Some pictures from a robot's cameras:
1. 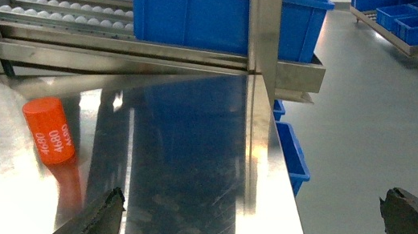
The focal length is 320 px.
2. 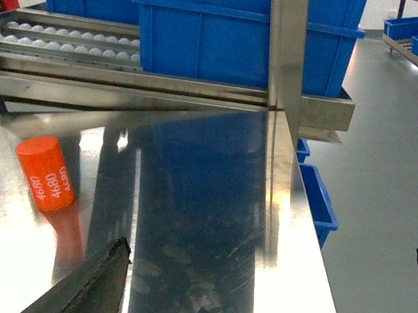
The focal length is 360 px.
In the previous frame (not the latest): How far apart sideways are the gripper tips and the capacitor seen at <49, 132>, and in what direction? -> 242 millimeters to the left
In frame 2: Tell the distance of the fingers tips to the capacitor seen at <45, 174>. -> 401 millimeters
